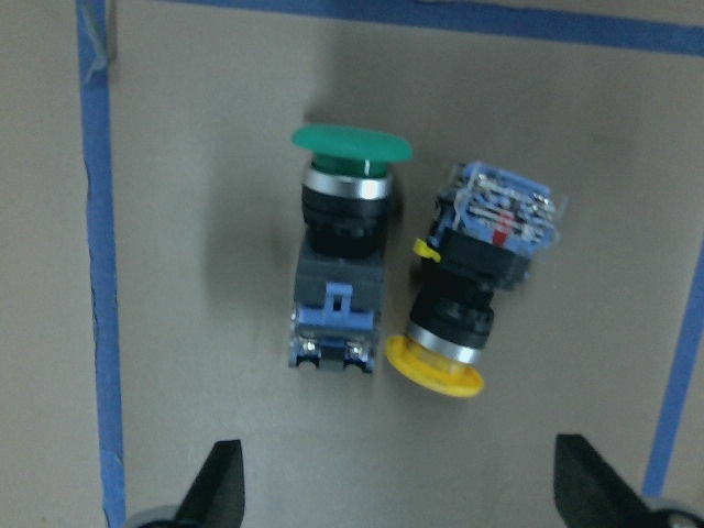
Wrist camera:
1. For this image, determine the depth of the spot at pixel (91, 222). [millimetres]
196 millimetres
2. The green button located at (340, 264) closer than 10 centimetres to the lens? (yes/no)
no
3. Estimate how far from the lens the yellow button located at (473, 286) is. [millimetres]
192 millimetres
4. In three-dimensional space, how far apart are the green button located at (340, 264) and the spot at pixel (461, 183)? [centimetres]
5.5 centimetres
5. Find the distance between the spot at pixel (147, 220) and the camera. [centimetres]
19.6 centimetres
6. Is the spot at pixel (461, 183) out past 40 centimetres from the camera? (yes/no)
no
